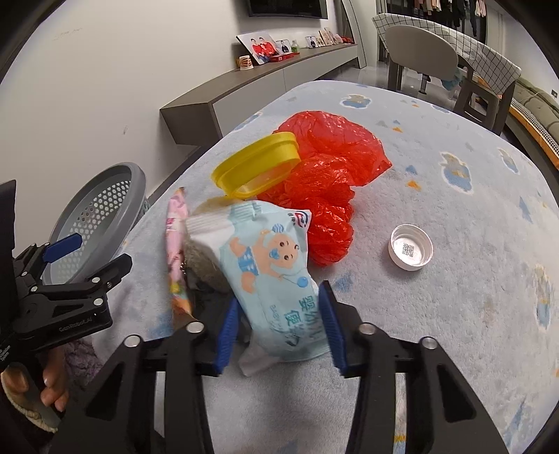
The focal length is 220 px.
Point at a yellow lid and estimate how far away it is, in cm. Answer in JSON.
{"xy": [258, 167], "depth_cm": 13.3}
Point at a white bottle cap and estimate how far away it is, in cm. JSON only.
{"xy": [411, 251], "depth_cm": 16.1}
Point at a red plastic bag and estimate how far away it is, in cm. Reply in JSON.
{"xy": [332, 163], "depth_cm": 13.6}
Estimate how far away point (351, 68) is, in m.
2.109
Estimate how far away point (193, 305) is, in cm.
13.3
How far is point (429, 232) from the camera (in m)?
0.168
